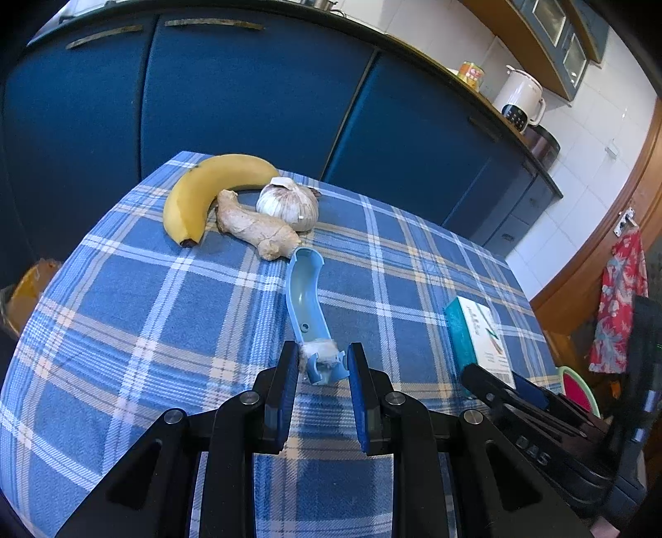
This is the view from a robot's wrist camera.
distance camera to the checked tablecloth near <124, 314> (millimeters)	119
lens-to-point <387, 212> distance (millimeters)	306
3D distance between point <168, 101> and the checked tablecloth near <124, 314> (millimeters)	380
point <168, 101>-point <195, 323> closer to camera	point <195, 323>
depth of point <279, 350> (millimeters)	145
